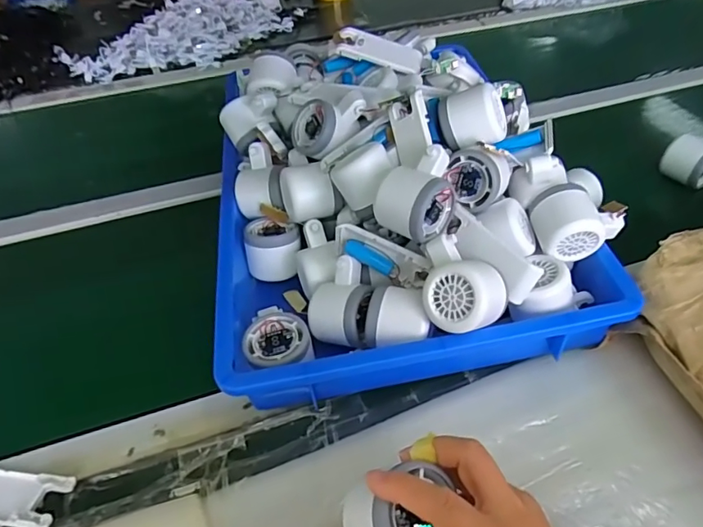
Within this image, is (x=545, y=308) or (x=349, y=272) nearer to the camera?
(x=545, y=308)

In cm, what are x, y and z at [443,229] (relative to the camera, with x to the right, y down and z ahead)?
(8.3, -3.1, 44.9)

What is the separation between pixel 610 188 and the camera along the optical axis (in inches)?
76.18

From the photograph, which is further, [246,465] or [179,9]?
[179,9]

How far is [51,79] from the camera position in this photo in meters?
0.939

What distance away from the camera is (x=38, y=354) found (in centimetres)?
70.8

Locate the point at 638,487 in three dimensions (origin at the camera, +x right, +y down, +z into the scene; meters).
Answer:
(0.222, 0.173, 0.373)

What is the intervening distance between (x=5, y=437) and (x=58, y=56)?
694 mm

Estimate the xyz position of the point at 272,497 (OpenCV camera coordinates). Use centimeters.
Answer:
(-6.2, 18.6, 40.4)

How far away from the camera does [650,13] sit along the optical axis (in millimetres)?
1424

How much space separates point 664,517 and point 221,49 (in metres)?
0.969

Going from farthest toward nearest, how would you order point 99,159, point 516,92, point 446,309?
1. point 99,159
2. point 516,92
3. point 446,309

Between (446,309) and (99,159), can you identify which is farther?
(99,159)

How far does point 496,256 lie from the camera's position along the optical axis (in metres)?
0.423

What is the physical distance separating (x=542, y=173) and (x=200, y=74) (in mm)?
705

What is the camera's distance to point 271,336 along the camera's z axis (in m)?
0.450

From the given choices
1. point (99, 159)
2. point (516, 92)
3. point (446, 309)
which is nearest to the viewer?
point (446, 309)

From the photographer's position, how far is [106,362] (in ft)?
2.511

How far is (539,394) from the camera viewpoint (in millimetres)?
439

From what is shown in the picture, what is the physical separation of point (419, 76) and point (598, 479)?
1.492 ft

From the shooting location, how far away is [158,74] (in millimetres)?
931

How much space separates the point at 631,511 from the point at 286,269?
37.2cm

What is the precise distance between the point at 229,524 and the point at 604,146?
194.7cm
